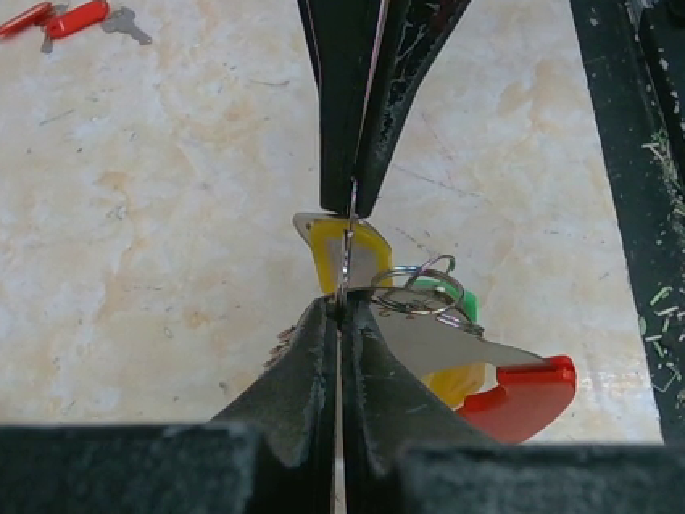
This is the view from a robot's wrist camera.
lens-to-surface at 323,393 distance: 9.2 cm
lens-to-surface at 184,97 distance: 39.7 cm
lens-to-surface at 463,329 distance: 15.2 cm
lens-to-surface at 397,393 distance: 9.1 cm
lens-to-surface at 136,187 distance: 36.3 cm
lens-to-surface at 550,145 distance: 33.6 cm
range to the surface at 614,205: 32.9 cm
